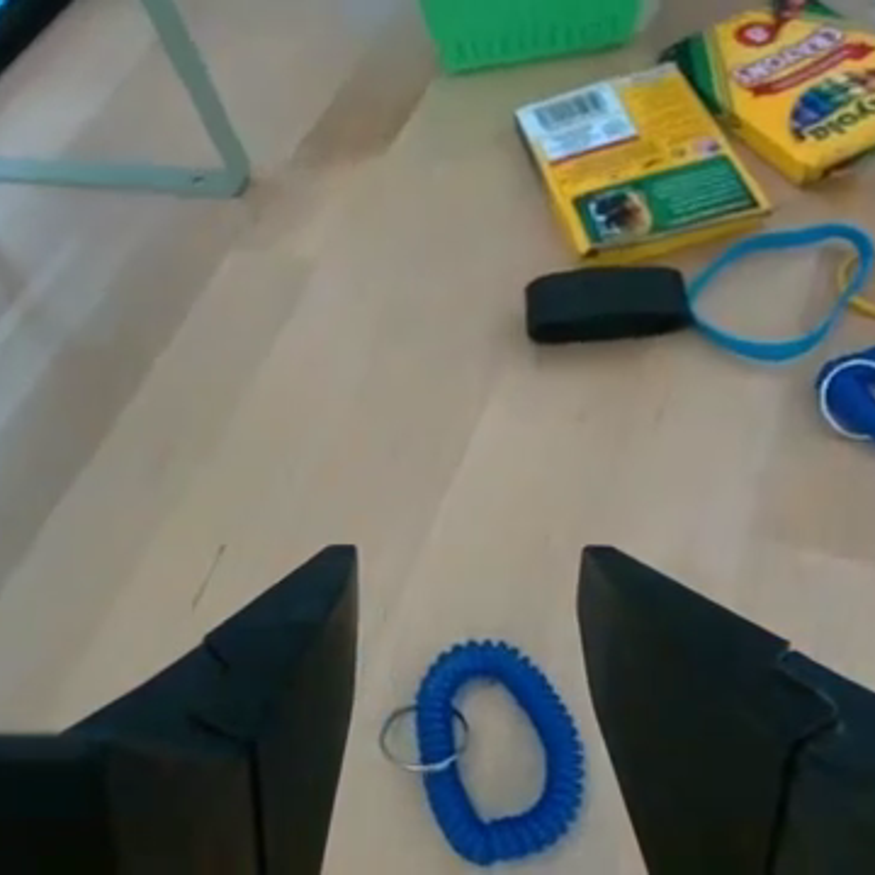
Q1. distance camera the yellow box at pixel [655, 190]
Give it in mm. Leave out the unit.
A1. 302

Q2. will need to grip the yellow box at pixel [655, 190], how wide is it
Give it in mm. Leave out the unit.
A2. 72

